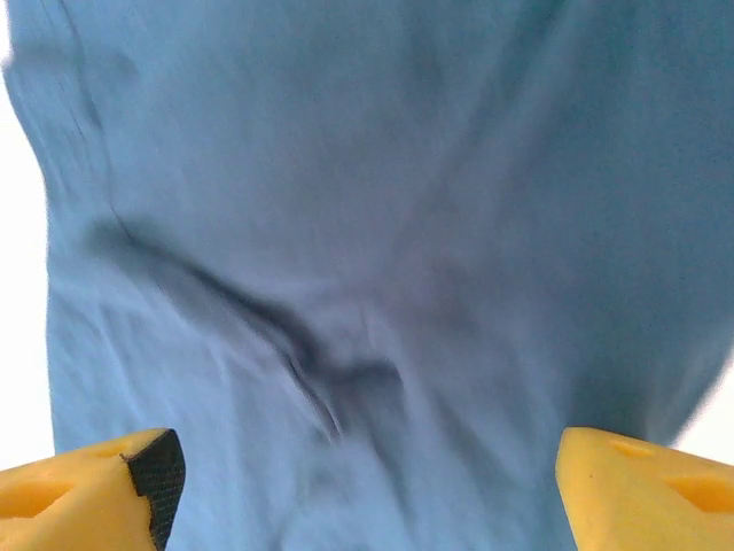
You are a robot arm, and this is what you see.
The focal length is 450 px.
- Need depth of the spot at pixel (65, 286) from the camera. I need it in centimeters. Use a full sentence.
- Relative to the camera, the spot at pixel (65, 286) sits at a depth of 15.9 centimeters.
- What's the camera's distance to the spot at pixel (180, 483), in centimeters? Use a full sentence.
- The distance between the lens and the spot at pixel (180, 483) is 9.4 centimeters.
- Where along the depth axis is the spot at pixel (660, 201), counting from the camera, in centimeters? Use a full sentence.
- The z-distance from the camera to the spot at pixel (660, 201) is 9.8 centimeters.
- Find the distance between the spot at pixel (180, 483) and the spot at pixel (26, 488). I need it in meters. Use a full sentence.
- The spot at pixel (26, 488) lies at a distance from the spot at pixel (180, 483) of about 0.029 meters.
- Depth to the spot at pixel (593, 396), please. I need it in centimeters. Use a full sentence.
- From where the picture was taken, the spot at pixel (593, 396) is about 10.7 centimeters away.
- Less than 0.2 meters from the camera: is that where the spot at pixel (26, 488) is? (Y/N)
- Y
